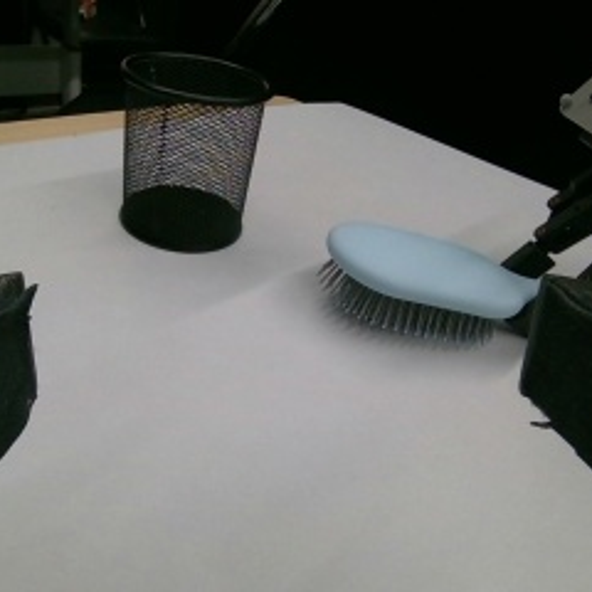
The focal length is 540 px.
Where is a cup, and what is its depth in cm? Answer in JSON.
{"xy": [181, 94], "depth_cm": 27.8}
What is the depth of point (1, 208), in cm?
34.4
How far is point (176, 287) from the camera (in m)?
0.31
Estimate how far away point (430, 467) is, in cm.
23.1
